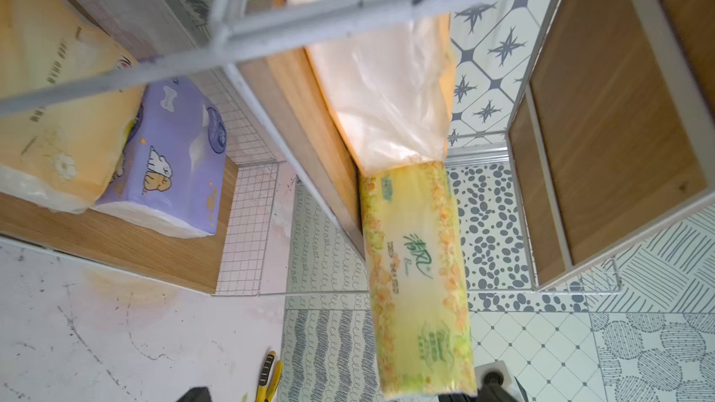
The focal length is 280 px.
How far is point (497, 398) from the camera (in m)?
0.086
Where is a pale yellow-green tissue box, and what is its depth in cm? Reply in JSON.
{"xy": [410, 218], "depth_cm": 15.2}
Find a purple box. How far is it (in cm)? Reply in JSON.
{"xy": [163, 190], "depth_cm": 24.5}
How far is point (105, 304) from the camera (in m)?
0.266
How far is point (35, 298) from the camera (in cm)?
21.7
